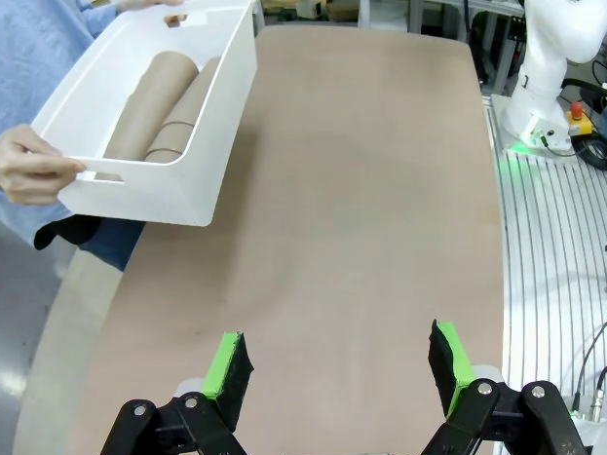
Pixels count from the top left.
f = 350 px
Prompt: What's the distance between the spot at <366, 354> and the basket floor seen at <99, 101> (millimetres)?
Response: I get 527 mm.

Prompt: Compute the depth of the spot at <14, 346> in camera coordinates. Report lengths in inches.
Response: It's roughly 55.1 in from the lens.

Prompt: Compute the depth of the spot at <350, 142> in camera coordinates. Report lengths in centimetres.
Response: About 65.2 cm from the camera.

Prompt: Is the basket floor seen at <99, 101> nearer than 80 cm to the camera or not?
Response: yes

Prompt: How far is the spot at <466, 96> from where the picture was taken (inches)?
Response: Around 28.1 in.

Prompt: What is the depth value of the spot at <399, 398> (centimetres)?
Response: Estimated at 40.4 cm.

